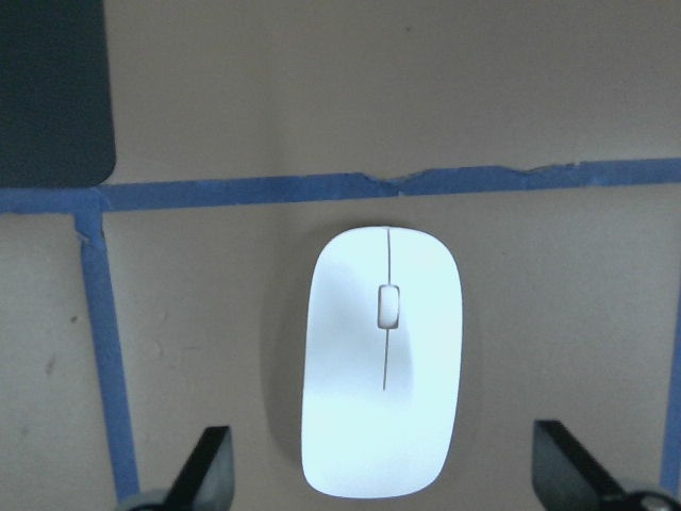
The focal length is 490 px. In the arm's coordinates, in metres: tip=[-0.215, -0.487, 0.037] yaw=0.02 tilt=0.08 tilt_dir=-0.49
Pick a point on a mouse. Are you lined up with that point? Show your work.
Mouse: pixel (383, 389)
Where the gripper would land: (365, 386)
Offset right in the picture ≈ 0.007 m
Offset up in the picture ≈ -0.002 m
Picture right, in the arm's axes = (cos(yaw), sin(yaw)) = (cos(0.02), sin(0.02)) = (1.000, 0.020)
Picture up, in the arm's axes = (-sin(yaw), cos(yaw)) = (-0.020, 1.000)
Move = offset right × picture right + offset up × picture up = 0.007 × (1.000, 0.020) + (-0.002) × (-0.020, 1.000) = (0.007, -0.002) m
Target = tip + move = (-0.215, -0.487) + (0.007, -0.002) = (-0.208, -0.489) m
Distance to move = √(0.007² + (-0.002)²) = 0.007 m
Lined up (within 0.02 m)? 0.007 < 0.02, so yes
